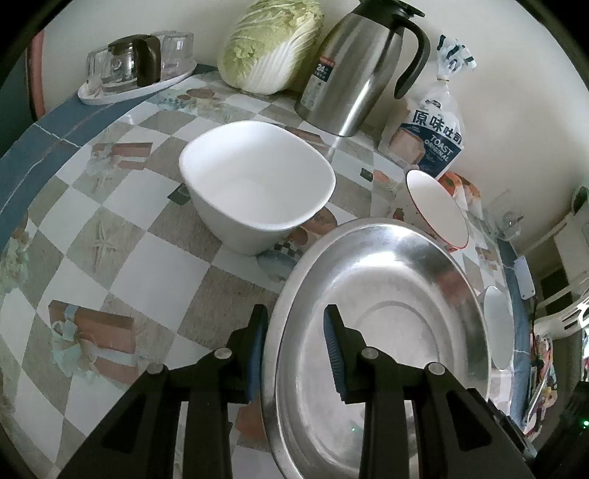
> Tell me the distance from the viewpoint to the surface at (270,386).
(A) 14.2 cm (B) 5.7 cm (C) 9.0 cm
C
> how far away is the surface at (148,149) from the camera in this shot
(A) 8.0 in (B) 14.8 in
A
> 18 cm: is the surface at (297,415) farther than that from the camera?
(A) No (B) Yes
A
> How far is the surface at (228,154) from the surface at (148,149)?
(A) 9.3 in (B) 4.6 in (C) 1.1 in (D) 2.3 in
B
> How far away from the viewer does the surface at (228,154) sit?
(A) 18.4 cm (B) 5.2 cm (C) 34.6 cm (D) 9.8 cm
A
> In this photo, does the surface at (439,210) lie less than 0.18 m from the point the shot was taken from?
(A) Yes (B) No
B
